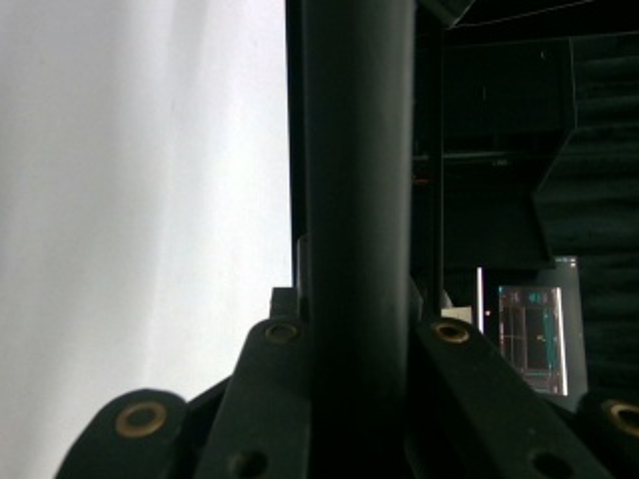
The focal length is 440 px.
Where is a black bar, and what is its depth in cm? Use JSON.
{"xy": [360, 30], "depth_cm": 4.7}
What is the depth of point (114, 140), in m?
0.16
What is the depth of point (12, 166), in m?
0.12
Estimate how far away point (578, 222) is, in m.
1.97
